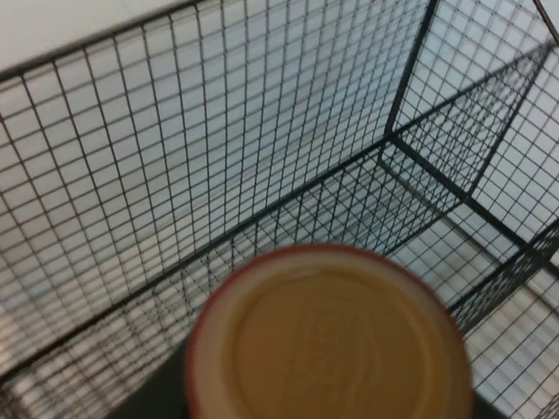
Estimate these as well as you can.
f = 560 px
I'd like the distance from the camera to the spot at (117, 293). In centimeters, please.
43 centimeters

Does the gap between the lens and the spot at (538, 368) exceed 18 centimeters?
Yep

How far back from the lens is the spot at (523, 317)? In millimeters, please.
453 millimeters

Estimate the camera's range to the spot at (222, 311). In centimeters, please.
7 centimeters

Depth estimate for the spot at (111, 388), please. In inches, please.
15 inches

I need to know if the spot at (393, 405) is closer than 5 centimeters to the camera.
Nope

